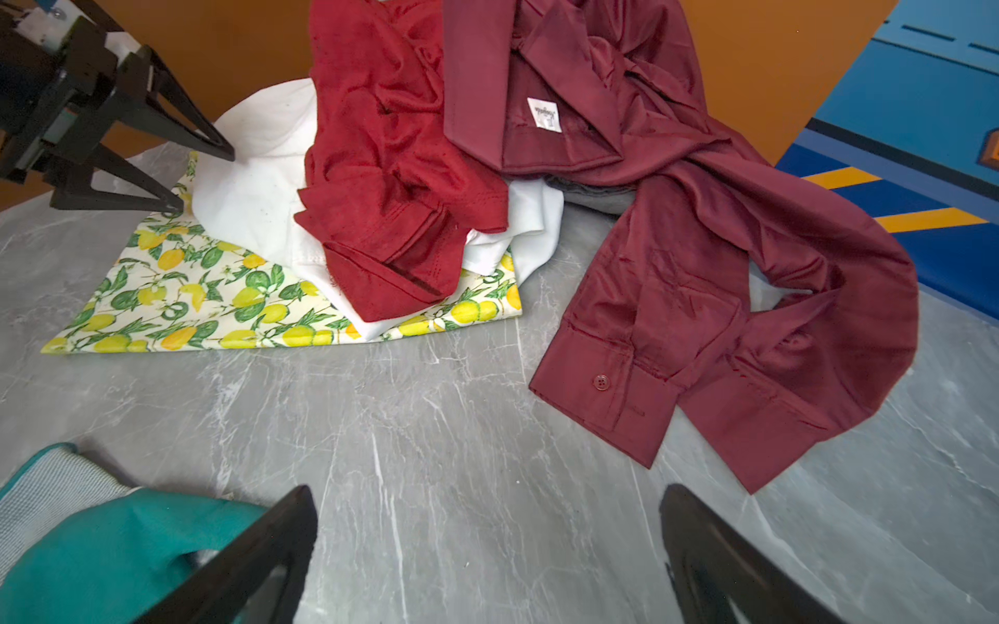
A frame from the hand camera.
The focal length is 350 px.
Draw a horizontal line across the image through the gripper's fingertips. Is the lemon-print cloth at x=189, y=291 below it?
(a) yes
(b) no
(b) no
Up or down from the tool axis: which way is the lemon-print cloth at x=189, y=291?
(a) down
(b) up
(a) down
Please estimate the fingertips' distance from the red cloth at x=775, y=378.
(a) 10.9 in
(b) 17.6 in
(a) 10.9 in
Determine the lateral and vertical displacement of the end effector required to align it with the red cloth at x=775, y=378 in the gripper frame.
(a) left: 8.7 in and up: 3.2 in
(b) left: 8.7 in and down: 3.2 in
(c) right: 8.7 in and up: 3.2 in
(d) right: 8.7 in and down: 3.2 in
(d) right: 8.7 in and down: 3.2 in
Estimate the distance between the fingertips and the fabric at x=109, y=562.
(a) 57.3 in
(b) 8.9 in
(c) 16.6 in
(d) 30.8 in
(b) 8.9 in
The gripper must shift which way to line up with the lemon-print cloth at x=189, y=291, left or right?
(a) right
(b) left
(b) left
